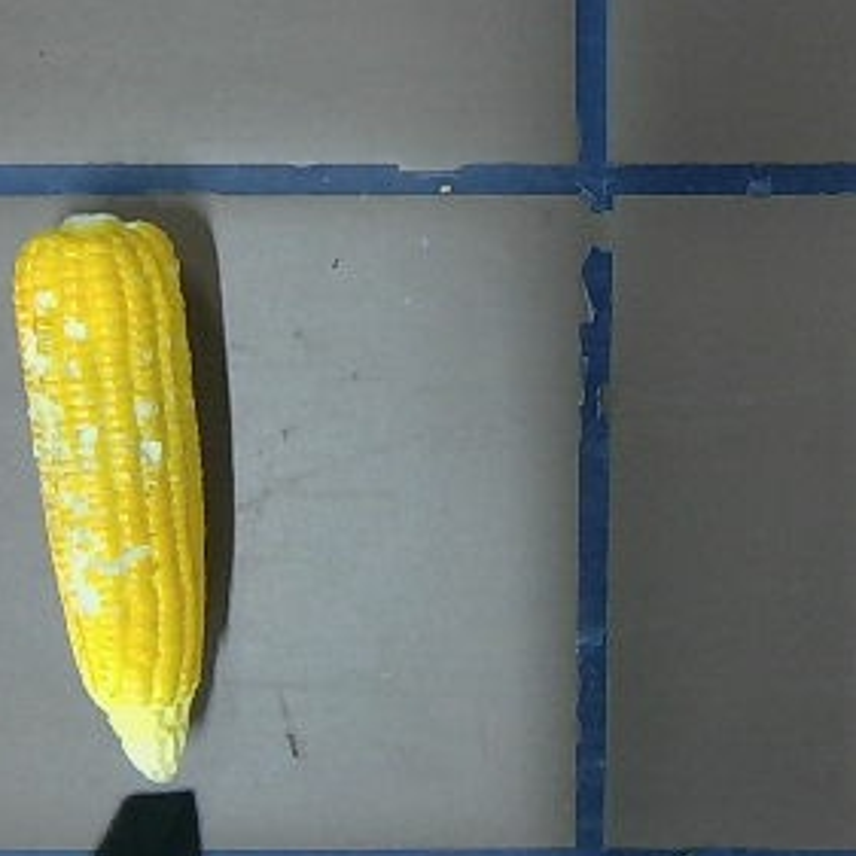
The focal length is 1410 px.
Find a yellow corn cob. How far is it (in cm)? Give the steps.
Location: (99, 309)
Edge pixels: (44, 509), (198, 488)
Size in pixels = √((198 − 44)² + (509 − 488)²) = 155 px
Physical size ≈ 4.8 cm
Distance from the camera = focal length × physical size / size in pixels = 1410 × 4.8 / 155 = 43.7 cm
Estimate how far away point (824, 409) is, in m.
0.471
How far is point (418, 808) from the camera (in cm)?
49.8
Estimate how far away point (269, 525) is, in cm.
48.0
